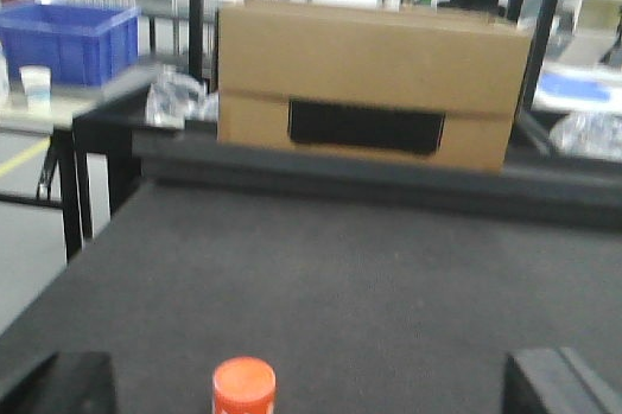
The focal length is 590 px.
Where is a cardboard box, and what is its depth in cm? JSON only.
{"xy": [370, 84], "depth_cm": 86.4}
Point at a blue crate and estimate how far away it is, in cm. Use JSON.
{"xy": [63, 42], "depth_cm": 138.4}
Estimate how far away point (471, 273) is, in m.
0.752
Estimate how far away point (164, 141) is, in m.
0.902
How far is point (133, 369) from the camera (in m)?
0.537
